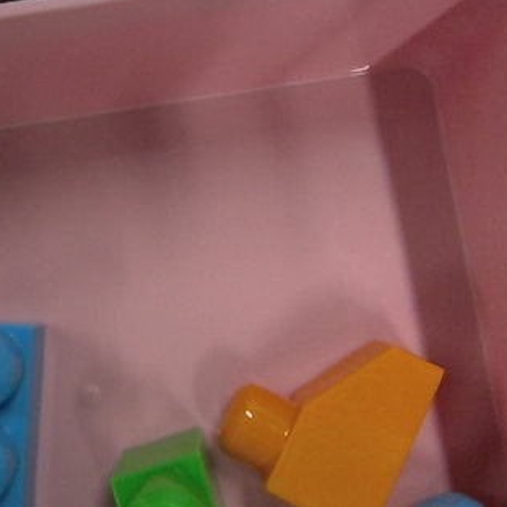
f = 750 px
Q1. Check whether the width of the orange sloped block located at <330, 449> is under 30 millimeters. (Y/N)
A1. N

